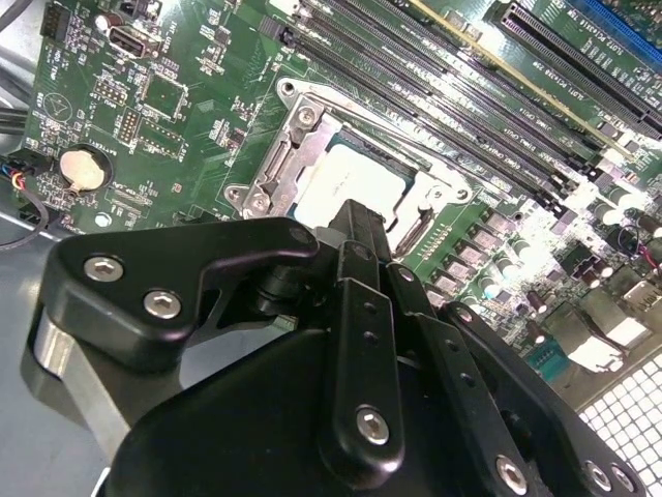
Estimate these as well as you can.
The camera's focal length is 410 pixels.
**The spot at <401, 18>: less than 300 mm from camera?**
yep

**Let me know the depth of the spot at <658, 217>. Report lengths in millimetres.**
204 mm

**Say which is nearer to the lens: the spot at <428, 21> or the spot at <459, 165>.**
the spot at <428, 21>

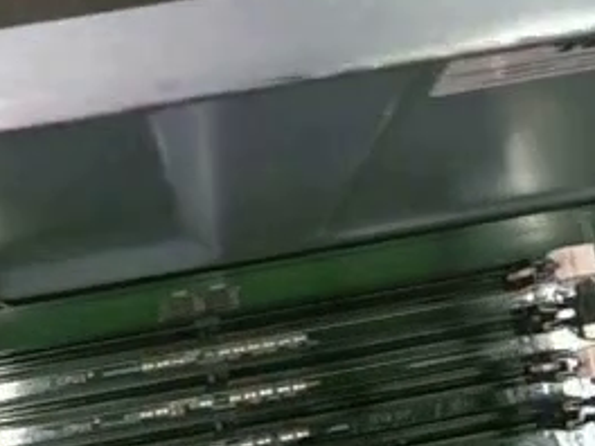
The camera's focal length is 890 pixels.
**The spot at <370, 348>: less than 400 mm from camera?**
yep

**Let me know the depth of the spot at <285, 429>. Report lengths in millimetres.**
198 mm

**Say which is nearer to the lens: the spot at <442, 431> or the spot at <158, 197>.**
the spot at <158, 197>

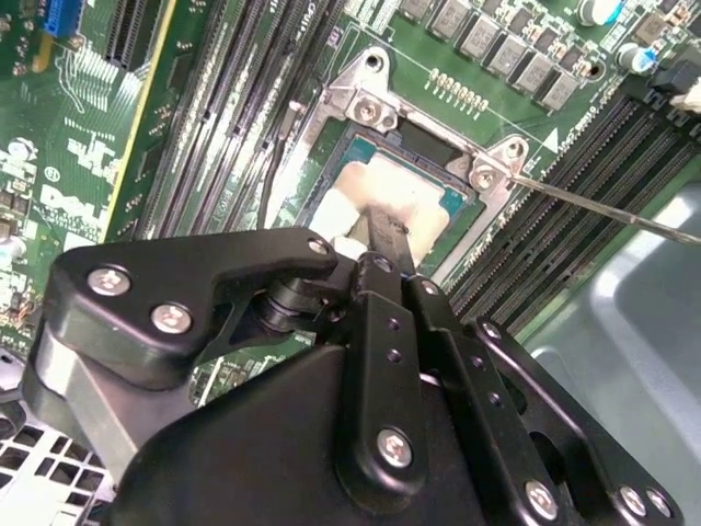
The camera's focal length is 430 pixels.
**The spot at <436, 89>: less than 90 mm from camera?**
nope

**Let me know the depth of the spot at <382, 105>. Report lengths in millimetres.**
138 mm

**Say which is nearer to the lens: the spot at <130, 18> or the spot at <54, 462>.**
the spot at <130, 18>

